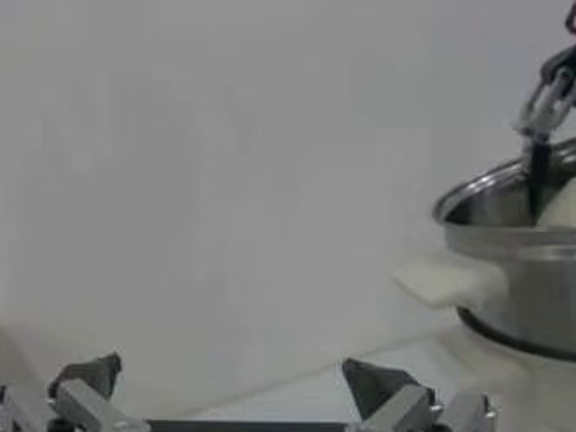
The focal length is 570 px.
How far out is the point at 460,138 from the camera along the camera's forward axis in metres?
0.721

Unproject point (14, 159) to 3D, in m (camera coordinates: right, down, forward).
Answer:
(-0.342, -0.071, 0.680)

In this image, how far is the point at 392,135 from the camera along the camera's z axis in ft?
2.344

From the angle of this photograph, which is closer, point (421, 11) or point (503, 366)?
point (503, 366)

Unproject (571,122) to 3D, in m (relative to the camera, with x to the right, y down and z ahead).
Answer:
(0.330, -0.109, 0.722)

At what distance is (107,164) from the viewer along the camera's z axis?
0.691 meters

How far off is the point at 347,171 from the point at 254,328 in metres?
0.229

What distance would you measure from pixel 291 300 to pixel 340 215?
0.405 ft

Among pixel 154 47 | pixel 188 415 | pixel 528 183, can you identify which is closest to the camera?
pixel 528 183

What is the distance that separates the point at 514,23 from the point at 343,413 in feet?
1.599

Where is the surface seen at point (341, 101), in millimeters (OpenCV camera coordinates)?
(62, -136, 705)

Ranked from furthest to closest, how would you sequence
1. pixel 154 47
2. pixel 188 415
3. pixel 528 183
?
pixel 188 415
pixel 154 47
pixel 528 183

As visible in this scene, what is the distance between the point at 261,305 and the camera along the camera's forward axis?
0.731 meters

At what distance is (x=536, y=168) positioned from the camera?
1.571 feet

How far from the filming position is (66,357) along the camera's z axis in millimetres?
719

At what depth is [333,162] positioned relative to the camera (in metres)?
0.714

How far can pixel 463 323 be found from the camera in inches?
15.72

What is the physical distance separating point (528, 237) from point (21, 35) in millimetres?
612

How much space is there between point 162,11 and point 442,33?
33.1cm

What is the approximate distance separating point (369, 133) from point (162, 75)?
260 millimetres

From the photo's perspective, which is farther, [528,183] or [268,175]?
[268,175]

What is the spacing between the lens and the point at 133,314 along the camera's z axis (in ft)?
2.359

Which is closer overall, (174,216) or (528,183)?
(528,183)
